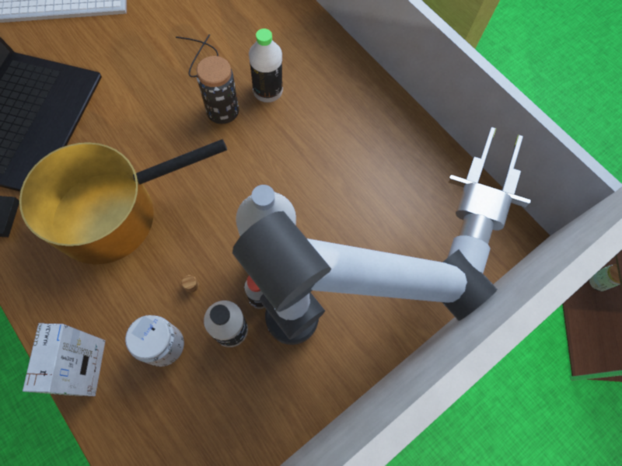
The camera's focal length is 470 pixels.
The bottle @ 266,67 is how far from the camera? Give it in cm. 93.7
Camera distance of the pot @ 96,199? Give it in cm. 93.6
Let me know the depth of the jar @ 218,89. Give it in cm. 90.4
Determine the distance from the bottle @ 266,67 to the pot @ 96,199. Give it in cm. 43.0
